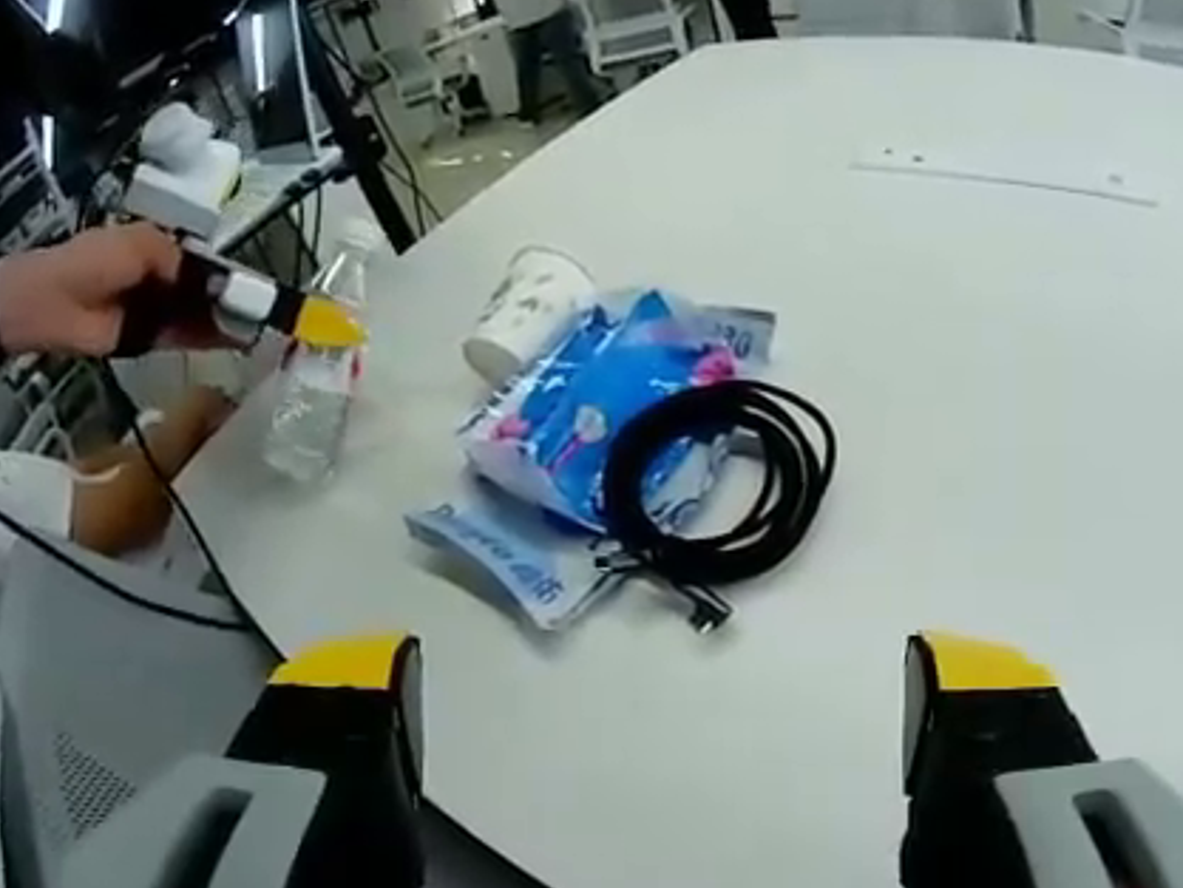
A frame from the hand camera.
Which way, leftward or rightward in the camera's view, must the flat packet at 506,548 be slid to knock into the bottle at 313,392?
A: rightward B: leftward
B
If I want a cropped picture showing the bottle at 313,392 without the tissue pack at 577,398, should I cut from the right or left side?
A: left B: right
B
